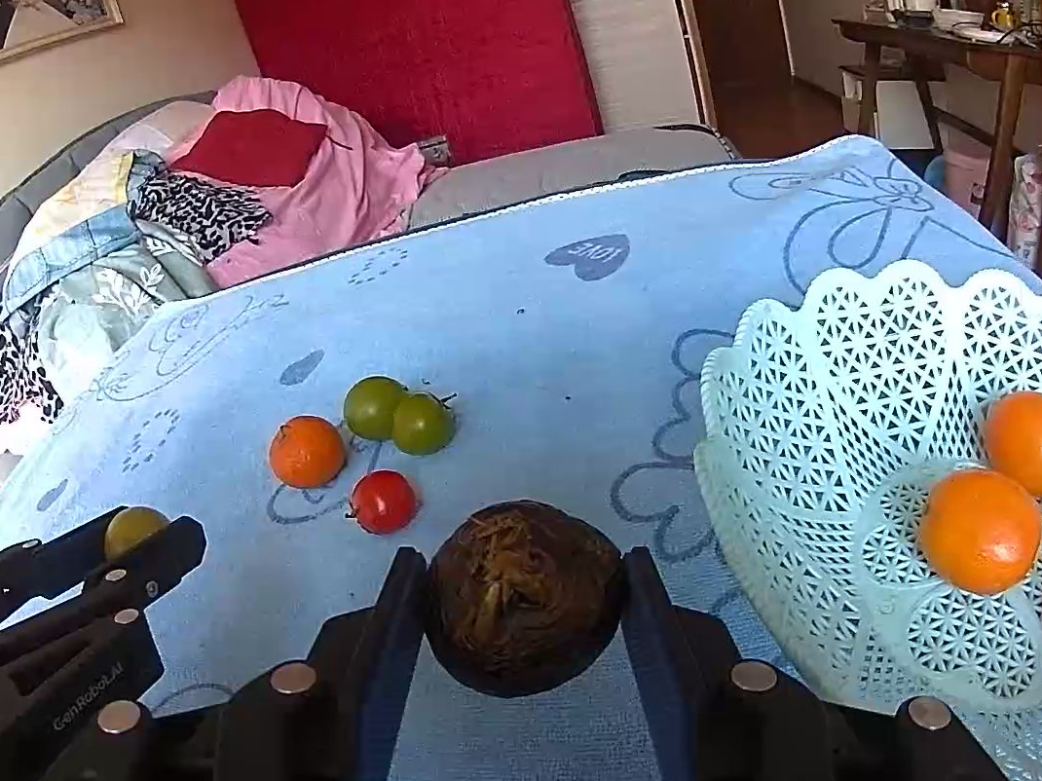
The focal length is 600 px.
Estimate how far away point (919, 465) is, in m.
0.190
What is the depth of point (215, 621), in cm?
23.8
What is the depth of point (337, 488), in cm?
29.2
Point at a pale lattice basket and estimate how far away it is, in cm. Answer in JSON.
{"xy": [867, 382], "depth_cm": 20.2}
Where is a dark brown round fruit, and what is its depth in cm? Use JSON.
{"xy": [522, 609], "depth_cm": 10.4}
